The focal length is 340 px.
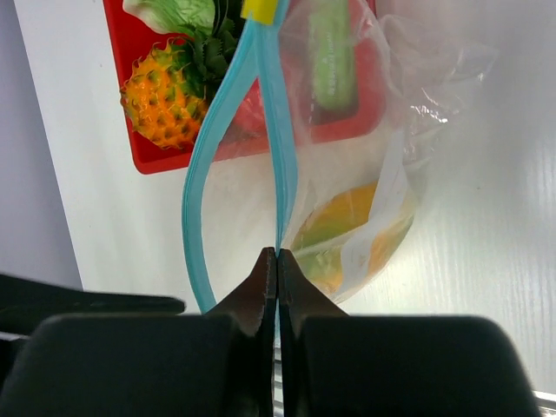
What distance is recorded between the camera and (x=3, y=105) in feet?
2.168

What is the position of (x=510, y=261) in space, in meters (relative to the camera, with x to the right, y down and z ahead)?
(0.183, 0.039, 0.269)

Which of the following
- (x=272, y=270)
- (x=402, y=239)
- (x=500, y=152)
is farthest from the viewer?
(x=402, y=239)

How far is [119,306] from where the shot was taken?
150 mm

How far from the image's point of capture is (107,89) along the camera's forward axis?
1.762ft

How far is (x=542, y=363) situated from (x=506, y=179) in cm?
15.1

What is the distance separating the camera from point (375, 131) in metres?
0.298

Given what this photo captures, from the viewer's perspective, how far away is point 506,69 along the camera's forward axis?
0.248 m

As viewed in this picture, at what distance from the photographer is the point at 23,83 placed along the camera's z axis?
688 millimetres

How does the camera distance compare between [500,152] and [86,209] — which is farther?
[86,209]

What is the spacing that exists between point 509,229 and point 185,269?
407mm

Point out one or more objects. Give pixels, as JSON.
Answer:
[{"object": "crinkly clear plastic bag", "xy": [433, 69]}]

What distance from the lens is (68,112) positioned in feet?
2.030

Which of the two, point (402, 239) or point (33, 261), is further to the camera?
point (33, 261)

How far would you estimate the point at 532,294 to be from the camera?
0.264 metres

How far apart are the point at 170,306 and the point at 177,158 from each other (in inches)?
8.79

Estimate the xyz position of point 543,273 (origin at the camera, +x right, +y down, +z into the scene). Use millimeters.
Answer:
(201, 47, 258)
